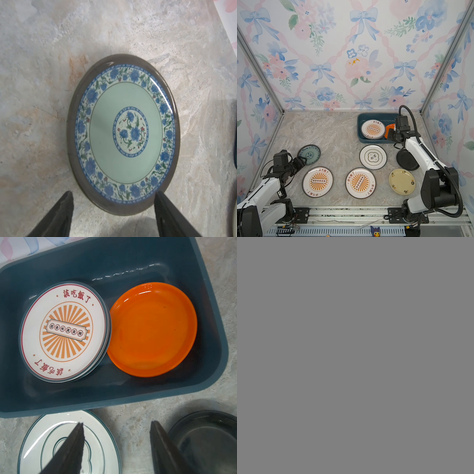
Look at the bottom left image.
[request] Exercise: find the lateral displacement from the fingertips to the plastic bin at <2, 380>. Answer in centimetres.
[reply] 20.1 centimetres left
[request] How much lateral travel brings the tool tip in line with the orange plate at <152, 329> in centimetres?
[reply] 6.1 centimetres right
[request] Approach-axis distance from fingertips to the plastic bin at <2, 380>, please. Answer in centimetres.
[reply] 12.6 centimetres
